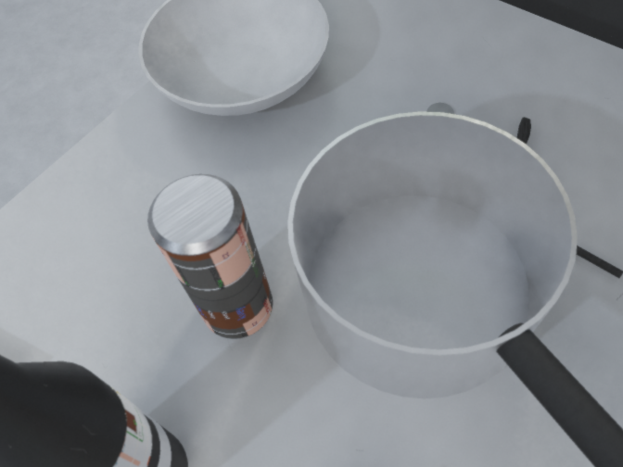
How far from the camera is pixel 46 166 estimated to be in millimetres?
1534

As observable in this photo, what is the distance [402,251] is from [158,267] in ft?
0.621

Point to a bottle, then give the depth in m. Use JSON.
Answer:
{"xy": [59, 434], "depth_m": 0.240}

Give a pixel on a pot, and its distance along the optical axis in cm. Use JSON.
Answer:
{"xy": [452, 276], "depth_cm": 43.4}

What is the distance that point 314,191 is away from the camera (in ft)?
1.317

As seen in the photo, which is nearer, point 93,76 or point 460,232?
point 460,232

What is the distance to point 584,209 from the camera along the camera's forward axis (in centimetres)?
45.9

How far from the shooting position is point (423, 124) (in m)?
0.404

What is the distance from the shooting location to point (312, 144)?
0.513 meters

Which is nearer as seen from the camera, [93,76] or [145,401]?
[145,401]

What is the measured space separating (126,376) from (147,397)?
0.024 m

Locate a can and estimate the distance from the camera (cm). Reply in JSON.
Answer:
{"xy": [212, 253], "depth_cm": 31.9}

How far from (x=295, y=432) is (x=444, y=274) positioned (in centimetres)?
15.6

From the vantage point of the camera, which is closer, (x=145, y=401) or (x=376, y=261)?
(x=145, y=401)

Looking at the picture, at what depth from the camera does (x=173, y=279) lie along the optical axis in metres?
0.456

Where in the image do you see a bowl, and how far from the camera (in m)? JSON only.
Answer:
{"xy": [235, 44], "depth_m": 0.579}

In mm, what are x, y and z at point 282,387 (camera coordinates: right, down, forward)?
(-20, 106, 406)

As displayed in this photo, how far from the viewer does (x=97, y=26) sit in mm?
1800

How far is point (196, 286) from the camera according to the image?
0.351m

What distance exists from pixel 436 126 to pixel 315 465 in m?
0.238

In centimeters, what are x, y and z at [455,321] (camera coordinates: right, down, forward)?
(10.2, 6.2, 41.6)
